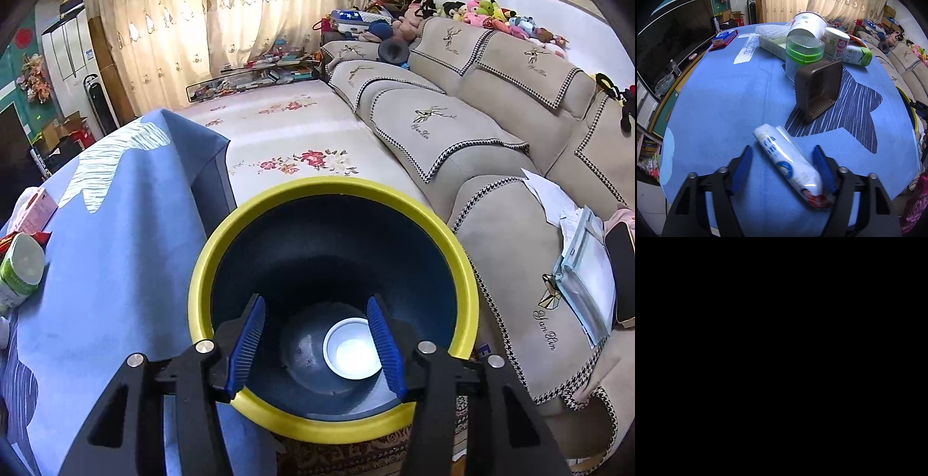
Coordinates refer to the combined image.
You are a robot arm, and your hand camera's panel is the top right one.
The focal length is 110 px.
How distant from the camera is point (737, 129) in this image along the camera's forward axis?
0.138 metres

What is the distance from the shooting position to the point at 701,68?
21.2 cm

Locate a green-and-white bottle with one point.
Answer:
[858,56]

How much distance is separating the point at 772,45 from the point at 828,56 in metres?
0.117

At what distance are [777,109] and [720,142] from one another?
0.089 m

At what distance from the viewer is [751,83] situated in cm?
17.4

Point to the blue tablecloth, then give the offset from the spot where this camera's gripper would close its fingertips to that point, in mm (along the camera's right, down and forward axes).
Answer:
(719,109), offset (-95, -51, 21)

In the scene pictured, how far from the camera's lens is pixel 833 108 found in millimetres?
154

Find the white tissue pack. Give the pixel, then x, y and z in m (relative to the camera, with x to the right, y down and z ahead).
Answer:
[789, 167], at (0.007, 0.043, 0.096)

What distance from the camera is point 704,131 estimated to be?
13.5 centimetres

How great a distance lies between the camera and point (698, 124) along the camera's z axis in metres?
0.140

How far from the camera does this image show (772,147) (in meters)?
0.105

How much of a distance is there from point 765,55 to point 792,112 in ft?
0.522

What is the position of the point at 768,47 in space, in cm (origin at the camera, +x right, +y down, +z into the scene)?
(-2.9, -16.3, 21.4)

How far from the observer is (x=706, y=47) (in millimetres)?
1041

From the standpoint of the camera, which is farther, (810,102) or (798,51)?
(810,102)

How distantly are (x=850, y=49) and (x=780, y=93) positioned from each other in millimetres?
196

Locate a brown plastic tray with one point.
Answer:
[819, 91]

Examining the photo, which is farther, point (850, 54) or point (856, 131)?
point (850, 54)

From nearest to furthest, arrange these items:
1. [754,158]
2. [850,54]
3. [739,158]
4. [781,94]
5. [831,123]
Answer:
[739,158]
[754,158]
[831,123]
[781,94]
[850,54]

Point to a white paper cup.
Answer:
[808,23]

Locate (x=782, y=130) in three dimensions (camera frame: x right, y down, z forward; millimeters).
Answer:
(1, 11, 123)
